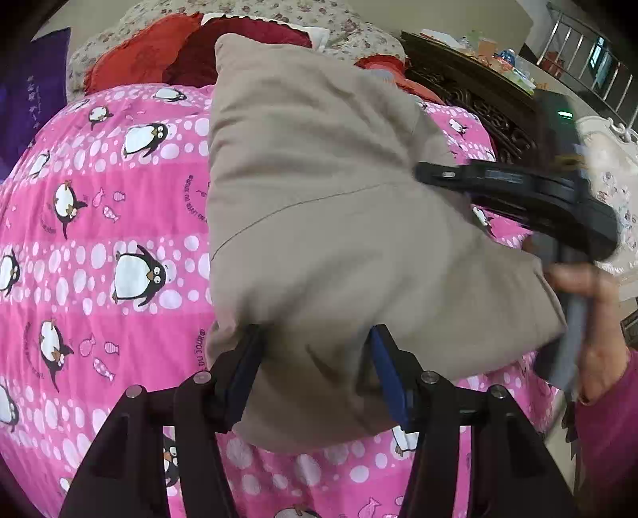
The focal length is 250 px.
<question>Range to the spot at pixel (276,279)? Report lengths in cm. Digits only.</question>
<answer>11.3</answer>
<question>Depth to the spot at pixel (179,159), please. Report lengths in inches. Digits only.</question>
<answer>7.2</answer>
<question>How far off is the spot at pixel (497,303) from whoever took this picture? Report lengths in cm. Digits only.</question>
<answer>13.1</answer>
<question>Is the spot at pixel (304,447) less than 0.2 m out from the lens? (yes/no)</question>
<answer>yes</answer>
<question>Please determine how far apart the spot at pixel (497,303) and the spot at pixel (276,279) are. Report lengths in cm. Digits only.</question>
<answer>14.1</answer>
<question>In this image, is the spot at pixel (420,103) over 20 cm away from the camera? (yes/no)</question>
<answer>yes</answer>
